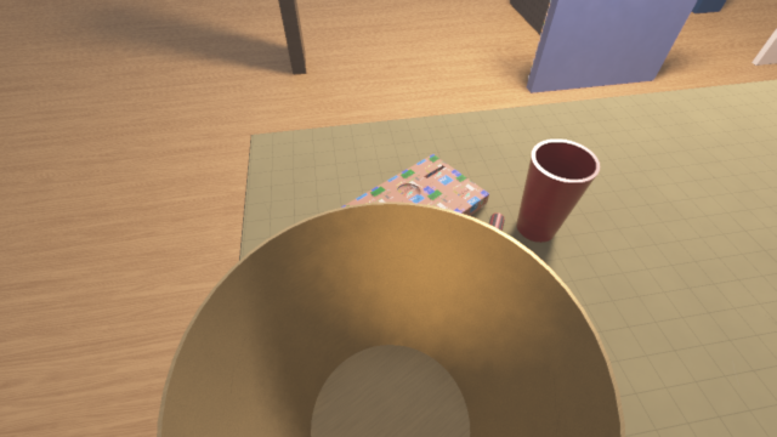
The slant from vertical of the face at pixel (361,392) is 90 degrees.
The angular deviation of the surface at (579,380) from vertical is 20 degrees.
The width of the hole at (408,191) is 3 centimeters.
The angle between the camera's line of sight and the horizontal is 49 degrees.
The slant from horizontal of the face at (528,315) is 68 degrees.
